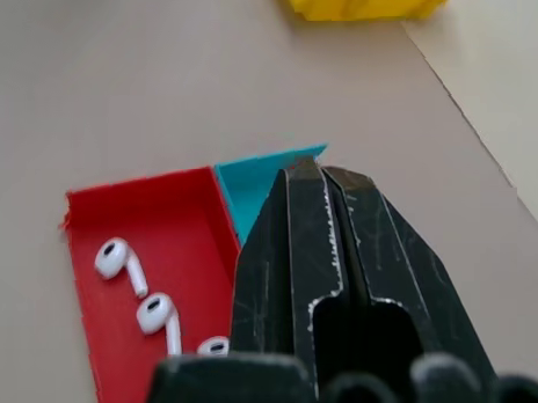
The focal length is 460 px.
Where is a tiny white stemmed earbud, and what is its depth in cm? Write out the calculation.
Location: (157, 312)
Endpoints: (140, 327), (178, 322)
Size in pixels = sqrt((178 - 140)**2 + (327 - 322)**2) = 38 px
Actual size ~ 1.7 cm
Depth = focal length * actual size / size in pixels = 460 * 1.7 / 38 = 20.6 cm
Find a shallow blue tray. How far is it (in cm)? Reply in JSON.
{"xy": [246, 180], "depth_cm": 26.8}
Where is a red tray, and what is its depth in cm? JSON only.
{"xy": [172, 219], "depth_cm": 24.5}
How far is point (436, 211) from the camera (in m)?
0.30
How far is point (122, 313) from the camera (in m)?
0.21
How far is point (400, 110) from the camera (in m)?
0.34
